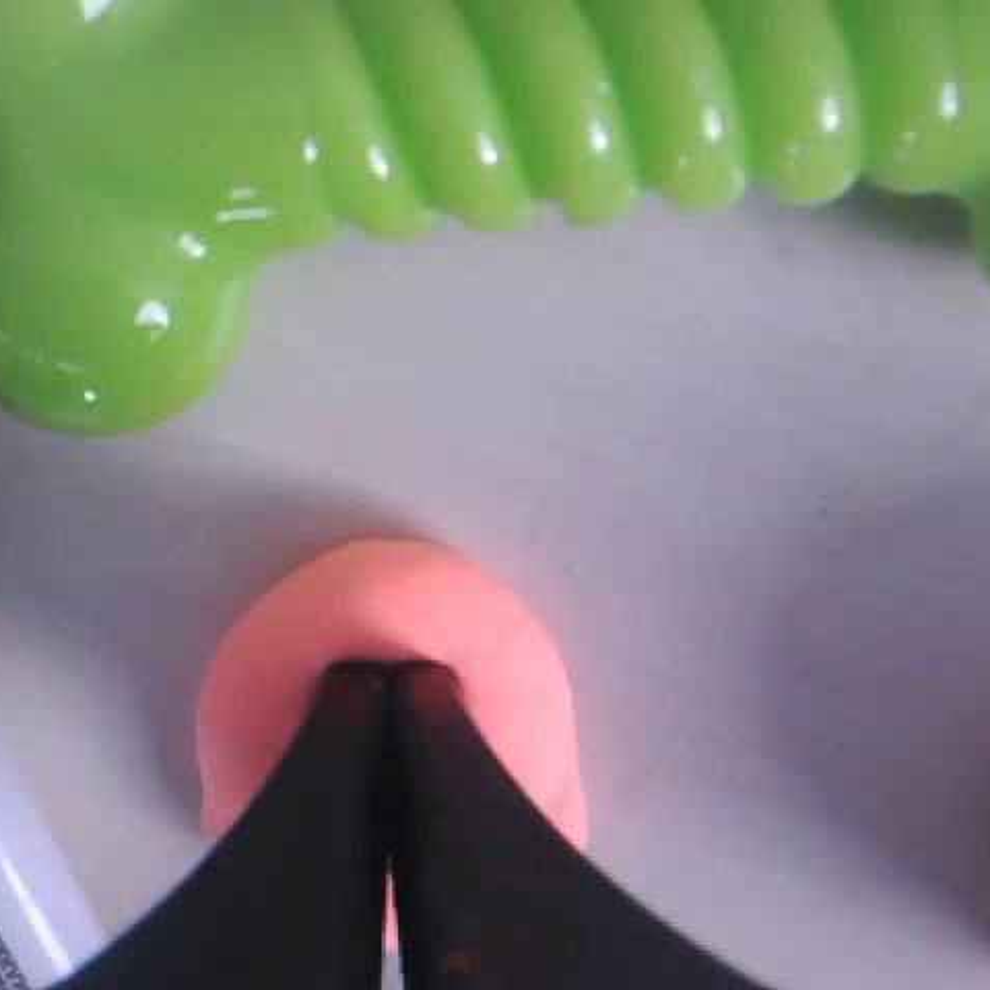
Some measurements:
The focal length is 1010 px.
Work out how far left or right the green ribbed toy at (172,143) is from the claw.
20 mm left

